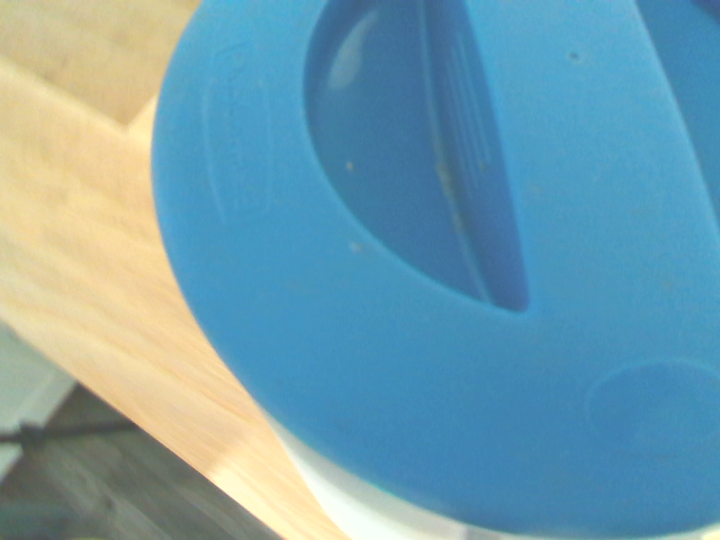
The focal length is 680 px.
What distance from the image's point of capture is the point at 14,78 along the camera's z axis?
18.10 inches

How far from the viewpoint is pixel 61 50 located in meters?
0.470

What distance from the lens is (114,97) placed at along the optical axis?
1.481 ft

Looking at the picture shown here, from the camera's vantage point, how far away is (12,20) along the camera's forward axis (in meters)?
0.483

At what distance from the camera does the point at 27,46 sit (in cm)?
47.4

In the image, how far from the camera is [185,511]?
3.305 feet

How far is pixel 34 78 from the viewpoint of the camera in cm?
46.0
